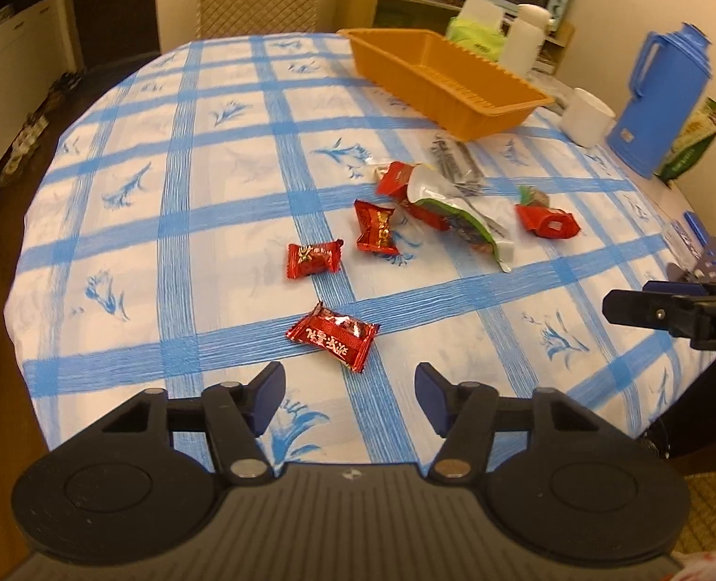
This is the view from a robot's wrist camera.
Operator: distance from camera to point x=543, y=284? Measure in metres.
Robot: Estimated at 0.289 m.
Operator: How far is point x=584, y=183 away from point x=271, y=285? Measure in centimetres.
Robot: I'd say 45.4 cm.
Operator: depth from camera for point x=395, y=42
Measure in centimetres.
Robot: About 47.2 cm.
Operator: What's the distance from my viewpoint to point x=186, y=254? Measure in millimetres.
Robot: I'd estimate 247 mm.
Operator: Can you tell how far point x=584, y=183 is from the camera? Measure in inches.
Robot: Looks like 16.2 in.
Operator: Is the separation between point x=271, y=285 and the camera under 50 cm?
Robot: yes
